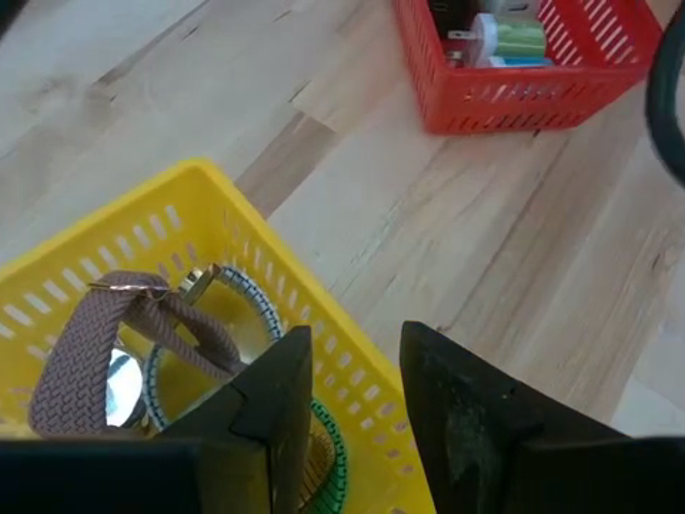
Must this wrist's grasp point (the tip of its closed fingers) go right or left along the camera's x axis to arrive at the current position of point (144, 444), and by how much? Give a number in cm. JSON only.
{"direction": "left", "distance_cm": 1.9}

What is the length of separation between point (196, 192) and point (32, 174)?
112 mm

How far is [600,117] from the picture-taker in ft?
0.904

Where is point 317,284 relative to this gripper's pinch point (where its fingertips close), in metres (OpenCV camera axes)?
(-0.013, -0.011, 0.041)

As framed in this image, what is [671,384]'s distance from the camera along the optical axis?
0.210 meters

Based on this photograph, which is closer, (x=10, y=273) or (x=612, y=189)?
(x=10, y=273)

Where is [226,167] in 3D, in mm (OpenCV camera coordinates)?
(-60, -46, 235)

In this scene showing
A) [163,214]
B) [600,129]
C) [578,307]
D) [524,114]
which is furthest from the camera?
[600,129]

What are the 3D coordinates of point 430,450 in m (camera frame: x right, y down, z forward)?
(0.016, 0.037, 0.088)

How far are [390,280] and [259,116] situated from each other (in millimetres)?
116

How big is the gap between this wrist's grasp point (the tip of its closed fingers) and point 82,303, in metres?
0.081

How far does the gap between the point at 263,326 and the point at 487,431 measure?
0.136 metres

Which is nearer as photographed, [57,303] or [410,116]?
[57,303]

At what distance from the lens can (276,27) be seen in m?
0.282

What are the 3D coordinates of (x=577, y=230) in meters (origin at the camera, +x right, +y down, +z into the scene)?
(0.119, -0.013, 0.240)

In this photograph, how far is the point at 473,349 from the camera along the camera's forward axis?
0.208 meters

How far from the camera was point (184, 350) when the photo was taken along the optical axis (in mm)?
139

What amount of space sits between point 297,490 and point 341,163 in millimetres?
185

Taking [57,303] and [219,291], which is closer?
[57,303]

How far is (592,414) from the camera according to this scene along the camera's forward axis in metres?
0.201

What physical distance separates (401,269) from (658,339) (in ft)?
0.402

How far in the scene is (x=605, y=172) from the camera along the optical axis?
0.849 ft

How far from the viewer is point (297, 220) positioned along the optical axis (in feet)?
0.742

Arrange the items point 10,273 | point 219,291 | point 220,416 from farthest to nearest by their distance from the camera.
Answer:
point 219,291, point 10,273, point 220,416

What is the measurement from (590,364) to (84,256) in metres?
0.214

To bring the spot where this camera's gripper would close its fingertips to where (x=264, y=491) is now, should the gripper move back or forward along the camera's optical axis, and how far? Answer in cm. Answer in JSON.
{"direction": "back", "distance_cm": 5.6}

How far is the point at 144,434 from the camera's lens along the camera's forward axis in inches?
6.27
